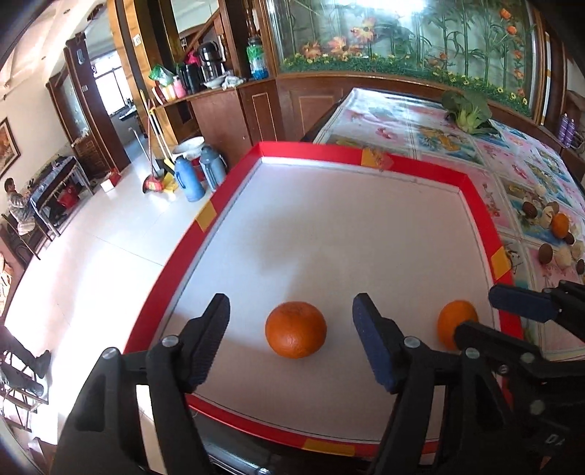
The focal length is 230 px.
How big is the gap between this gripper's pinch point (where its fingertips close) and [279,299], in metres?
0.021

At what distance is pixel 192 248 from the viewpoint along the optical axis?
0.170 metres

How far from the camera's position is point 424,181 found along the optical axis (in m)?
0.220

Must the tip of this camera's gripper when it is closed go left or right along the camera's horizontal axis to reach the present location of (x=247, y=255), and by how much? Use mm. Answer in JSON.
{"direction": "left", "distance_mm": 34}

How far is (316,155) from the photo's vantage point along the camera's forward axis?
246 mm

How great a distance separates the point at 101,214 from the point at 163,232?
124.4cm

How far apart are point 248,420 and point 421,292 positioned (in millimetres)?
143

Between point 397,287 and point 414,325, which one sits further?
point 397,287

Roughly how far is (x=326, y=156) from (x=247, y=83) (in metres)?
1.238

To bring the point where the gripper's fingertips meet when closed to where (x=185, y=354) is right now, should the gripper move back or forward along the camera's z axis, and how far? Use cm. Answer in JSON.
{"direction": "back", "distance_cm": 6.3}

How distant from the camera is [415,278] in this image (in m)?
0.149

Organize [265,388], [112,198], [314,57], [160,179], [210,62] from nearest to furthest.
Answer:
1. [265,388]
2. [314,57]
3. [210,62]
4. [160,179]
5. [112,198]

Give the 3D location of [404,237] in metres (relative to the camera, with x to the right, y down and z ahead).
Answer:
(0.098, -0.003, 0.175)

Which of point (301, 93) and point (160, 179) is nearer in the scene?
point (301, 93)

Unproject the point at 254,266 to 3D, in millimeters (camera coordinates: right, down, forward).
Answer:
(-27, 20, 169)

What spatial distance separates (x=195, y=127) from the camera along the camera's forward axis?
5.692 feet

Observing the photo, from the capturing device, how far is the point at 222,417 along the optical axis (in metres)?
0.086

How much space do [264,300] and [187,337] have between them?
7.8 centimetres

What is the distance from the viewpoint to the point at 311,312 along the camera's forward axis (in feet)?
0.373

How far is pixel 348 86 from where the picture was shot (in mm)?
1030

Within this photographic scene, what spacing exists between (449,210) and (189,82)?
5.308 ft

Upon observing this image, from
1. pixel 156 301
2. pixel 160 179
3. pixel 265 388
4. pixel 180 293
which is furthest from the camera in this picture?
pixel 160 179

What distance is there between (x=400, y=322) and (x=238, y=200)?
18.3 centimetres

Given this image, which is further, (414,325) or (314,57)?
(314,57)

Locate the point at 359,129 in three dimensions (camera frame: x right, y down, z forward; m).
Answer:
(0.118, -0.189, 0.335)

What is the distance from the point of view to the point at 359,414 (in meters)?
0.095

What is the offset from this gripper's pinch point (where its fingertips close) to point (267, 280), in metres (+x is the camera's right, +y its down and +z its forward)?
(-0.016, -0.006, 0.030)
